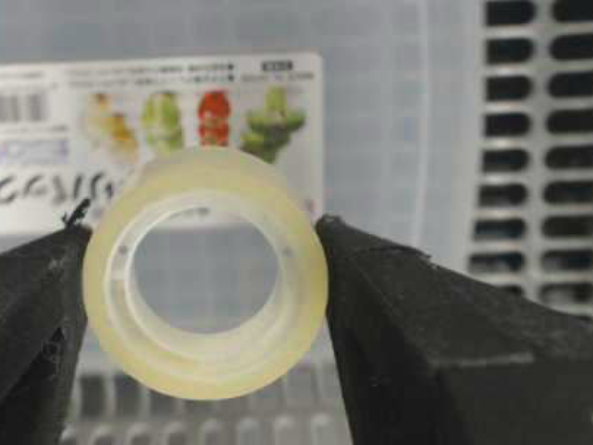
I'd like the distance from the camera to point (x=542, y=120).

approximately 37.0 centimeters

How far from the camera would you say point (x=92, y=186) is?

approximately 28.4 centimeters

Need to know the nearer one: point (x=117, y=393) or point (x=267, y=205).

point (x=267, y=205)

